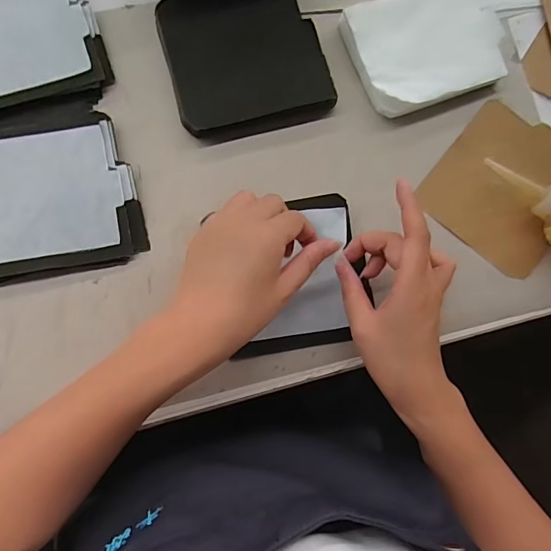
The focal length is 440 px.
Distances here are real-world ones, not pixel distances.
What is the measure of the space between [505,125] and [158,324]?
1.154 ft

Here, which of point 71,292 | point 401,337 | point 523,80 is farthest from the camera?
point 523,80

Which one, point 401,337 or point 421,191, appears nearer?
point 401,337

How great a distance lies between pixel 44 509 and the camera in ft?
0.923

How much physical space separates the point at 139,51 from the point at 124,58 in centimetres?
1.5

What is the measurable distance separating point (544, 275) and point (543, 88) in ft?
0.601

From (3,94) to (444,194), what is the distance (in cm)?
40.1

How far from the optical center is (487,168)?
394 mm

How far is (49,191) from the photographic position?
1.201 feet

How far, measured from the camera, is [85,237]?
1.204 ft

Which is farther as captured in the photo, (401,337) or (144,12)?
(144,12)

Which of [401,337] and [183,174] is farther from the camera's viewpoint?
[183,174]

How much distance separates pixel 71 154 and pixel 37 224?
0.222ft

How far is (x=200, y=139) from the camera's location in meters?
0.392

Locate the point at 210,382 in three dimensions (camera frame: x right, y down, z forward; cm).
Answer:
(-5.4, 8.9, 36.3)

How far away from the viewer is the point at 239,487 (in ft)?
0.985

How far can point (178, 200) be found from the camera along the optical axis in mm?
388

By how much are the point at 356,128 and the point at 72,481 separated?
1.167 feet

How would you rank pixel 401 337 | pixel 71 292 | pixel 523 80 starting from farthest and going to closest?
pixel 523 80 > pixel 71 292 > pixel 401 337

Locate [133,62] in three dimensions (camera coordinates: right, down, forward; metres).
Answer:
(-0.132, -0.197, 0.401)

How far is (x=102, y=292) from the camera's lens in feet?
1.227

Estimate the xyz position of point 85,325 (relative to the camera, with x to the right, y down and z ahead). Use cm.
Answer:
(-16.0, 4.2, 37.1)

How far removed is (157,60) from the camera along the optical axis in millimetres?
403
